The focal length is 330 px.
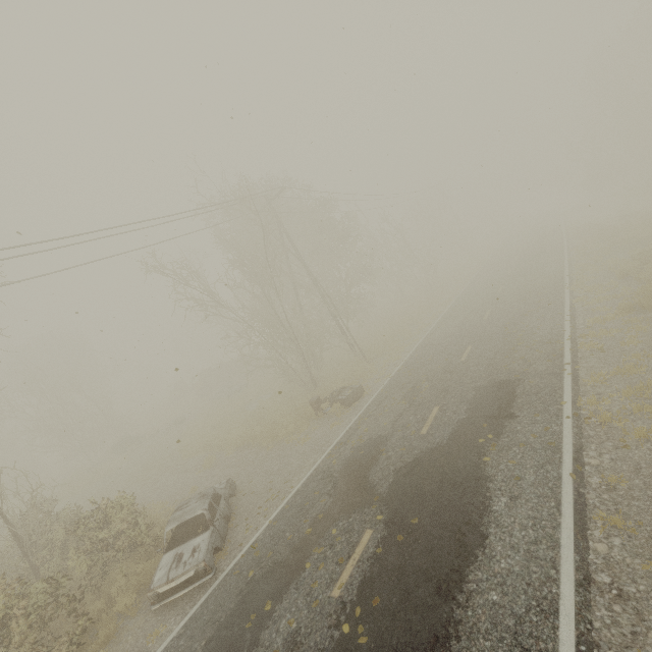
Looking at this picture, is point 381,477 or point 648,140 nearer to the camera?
point 381,477

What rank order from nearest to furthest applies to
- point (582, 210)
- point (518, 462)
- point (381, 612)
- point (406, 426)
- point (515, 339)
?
point (381, 612) → point (518, 462) → point (406, 426) → point (515, 339) → point (582, 210)

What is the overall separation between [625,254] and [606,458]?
16.9 m

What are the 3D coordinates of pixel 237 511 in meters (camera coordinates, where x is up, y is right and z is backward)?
(-6.29, -2.98, -11.03)

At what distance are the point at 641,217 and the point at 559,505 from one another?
26.0m

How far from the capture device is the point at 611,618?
4320mm

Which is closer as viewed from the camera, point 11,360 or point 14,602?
point 14,602

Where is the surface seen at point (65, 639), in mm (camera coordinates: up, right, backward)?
(-7391, -6141, -7691)

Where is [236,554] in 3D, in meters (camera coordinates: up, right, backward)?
(-6.26, -2.44, -8.92)

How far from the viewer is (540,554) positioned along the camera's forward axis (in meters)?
5.30

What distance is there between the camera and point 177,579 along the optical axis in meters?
8.18

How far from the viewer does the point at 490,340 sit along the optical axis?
46.7ft

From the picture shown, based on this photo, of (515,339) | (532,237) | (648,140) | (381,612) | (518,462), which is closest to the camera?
(381,612)

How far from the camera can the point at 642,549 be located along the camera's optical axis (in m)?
4.90

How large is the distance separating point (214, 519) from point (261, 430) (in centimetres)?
684

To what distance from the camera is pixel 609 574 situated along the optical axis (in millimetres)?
4785

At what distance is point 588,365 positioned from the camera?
32.2 ft

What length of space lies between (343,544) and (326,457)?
162 inches

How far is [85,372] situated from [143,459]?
98.0ft

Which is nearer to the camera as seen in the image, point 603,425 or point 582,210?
point 603,425
